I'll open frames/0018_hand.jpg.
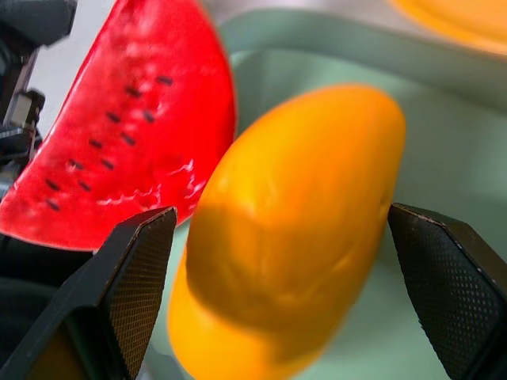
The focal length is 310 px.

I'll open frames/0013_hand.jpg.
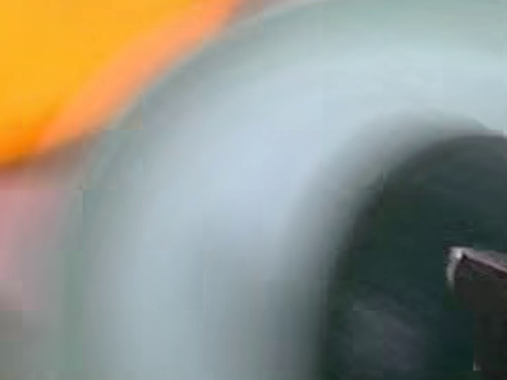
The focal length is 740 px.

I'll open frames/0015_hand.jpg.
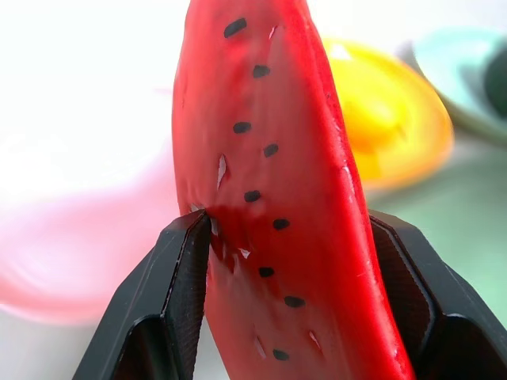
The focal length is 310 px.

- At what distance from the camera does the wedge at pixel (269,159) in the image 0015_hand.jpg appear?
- Its depth is about 7.2 centimeters.
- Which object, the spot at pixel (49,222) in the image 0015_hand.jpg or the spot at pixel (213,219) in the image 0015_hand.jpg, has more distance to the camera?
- I'd go with the spot at pixel (49,222) in the image 0015_hand.jpg.
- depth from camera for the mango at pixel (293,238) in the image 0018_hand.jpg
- I'd say 7.5 centimeters.
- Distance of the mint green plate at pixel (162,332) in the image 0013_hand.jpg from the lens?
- Somewhere near 17.5 centimeters.
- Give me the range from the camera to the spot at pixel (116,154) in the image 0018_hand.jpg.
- About 13.1 centimeters.
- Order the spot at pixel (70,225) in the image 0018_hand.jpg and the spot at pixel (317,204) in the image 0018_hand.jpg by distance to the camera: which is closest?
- The spot at pixel (317,204) in the image 0018_hand.jpg is nearer.
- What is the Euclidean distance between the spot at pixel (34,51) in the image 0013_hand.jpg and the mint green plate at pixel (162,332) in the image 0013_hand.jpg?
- 10.0 centimeters or so.
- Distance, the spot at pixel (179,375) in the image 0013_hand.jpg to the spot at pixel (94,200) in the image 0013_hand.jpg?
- About 5.0 centimeters, straight-line.
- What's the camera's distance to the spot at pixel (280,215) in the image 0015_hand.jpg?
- Estimated at 7.2 centimeters.
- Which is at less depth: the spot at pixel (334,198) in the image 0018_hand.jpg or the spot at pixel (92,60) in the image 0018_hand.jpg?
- Going with the spot at pixel (334,198) in the image 0018_hand.jpg.
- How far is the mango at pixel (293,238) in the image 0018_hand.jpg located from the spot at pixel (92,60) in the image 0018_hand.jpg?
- roughly 10.2 centimeters
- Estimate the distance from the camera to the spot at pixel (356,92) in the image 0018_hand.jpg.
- It's 8.2 centimeters away.
